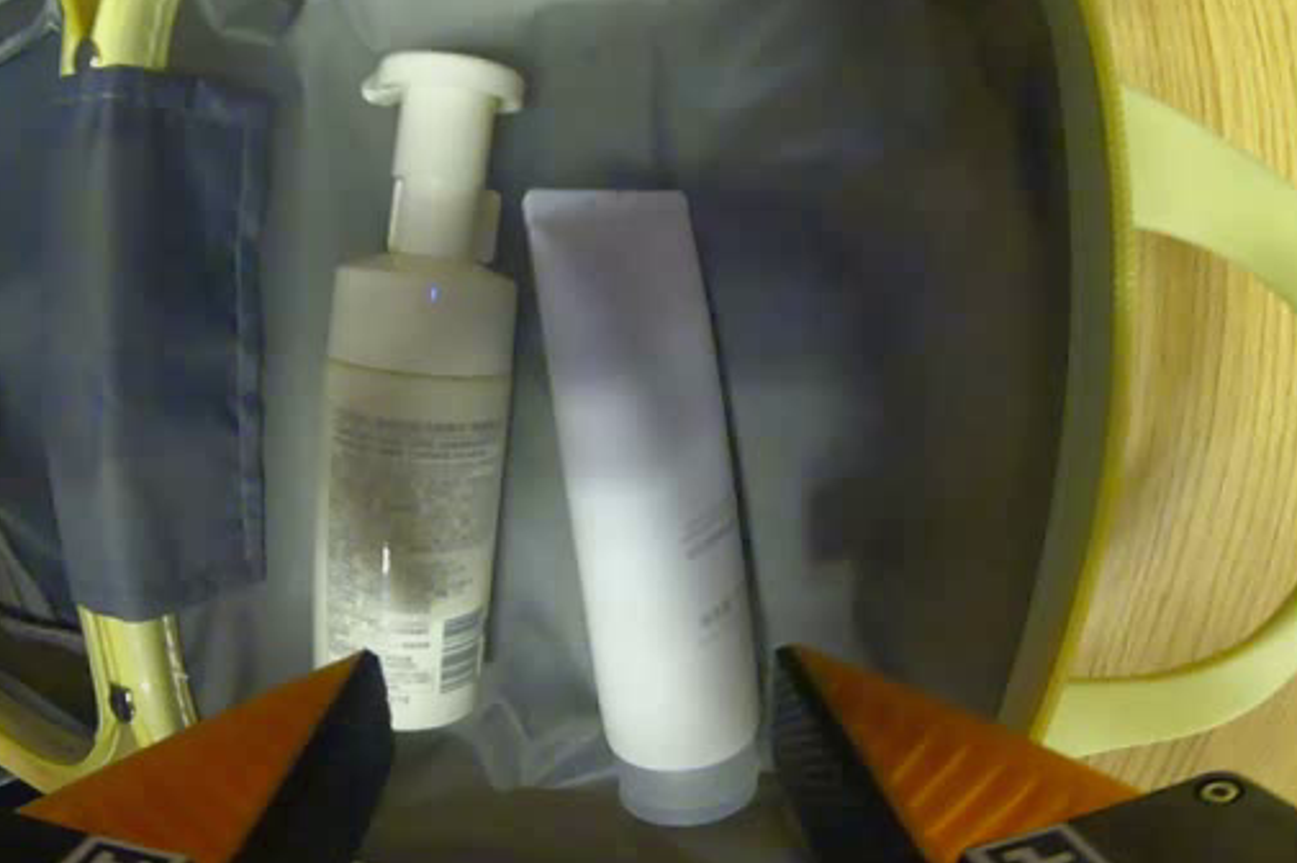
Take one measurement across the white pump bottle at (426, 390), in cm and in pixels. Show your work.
Real span: about 4.4 cm
Opposite edges: (321, 384), (511, 396)
Span in the image = sqrt((511 - 321)^2 + (396 - 384)^2) = 190 px
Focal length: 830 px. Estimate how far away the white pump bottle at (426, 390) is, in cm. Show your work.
Depth = focal length * real span / span in the image = 830 * 4.4 / 190 = 19.2 cm
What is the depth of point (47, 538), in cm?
24.7
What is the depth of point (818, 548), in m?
0.180
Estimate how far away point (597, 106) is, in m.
0.196
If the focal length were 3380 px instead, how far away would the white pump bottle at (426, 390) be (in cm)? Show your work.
Depth = focal length * real span / span in the image = 3380 * 4.4 / 190 = 78.3 cm
